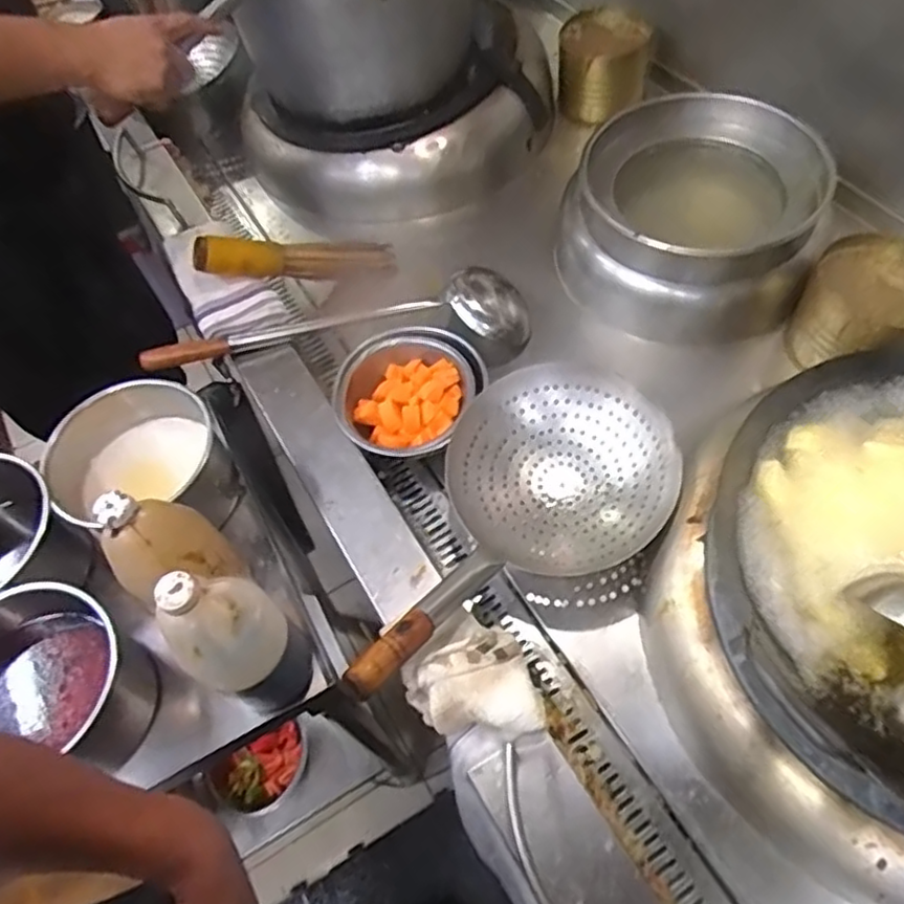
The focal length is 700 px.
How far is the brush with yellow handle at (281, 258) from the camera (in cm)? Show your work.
Edge pixels: (192, 254), (394, 264)
Actual size: about 29.7 cm
Size in pixels = sqrt((394 - 192)^2 + (264 - 254)^2) = 202 px
Distance from the camera = focal length * actual size / size in pixels = 700 * 29.7 / 202 = 102.9 cm
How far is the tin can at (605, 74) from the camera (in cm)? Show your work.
Edge pixels: (597, 7), (597, 126)
Actual size: about 20.3 cm
Size in pixels = 126 - 7 = 119 px
Distance from the camera = focal length * actual size / size in pixels = 700 * 20.3 / 119 = 119.4 cm
